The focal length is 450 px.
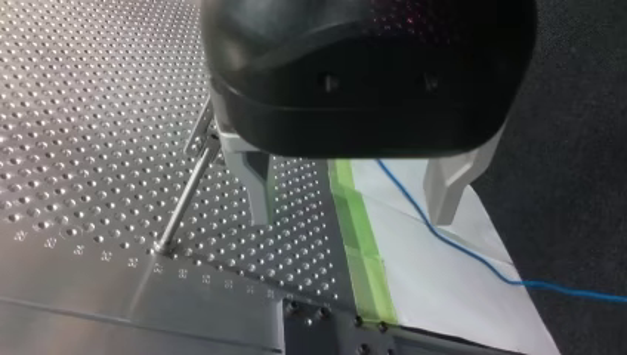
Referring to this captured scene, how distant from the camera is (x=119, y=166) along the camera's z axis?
42.9 centimetres

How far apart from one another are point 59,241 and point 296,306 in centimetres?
19.6

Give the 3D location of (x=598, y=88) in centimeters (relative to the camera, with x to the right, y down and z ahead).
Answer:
(45.3, -16.8, 73.0)

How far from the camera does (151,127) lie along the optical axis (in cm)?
49.5

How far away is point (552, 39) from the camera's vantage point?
815 millimetres

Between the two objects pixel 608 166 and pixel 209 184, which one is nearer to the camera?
pixel 209 184

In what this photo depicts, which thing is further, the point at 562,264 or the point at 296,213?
the point at 562,264

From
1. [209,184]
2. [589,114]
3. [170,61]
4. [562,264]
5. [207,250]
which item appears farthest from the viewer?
[589,114]

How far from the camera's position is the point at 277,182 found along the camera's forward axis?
53.6 cm

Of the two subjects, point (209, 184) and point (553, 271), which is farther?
point (553, 271)

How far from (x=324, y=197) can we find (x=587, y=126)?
1.546 feet

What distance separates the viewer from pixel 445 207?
0.540 feet

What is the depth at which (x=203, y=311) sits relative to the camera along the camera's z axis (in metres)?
0.36

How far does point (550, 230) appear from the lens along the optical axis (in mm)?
713

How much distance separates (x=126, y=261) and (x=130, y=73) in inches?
11.44

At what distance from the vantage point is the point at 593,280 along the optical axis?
24.21 inches

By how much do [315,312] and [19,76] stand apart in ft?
1.24

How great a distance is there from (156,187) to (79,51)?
0.754 ft

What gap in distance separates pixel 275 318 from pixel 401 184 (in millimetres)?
389

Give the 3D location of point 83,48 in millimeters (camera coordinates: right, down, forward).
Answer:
(-283, -173, 543)

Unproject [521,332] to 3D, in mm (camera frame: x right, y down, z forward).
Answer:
(259, 180, 578)

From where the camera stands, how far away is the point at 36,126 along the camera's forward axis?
414 mm

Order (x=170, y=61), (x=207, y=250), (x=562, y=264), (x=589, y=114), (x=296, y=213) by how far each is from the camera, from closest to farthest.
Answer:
1. (x=207, y=250)
2. (x=296, y=213)
3. (x=170, y=61)
4. (x=562, y=264)
5. (x=589, y=114)
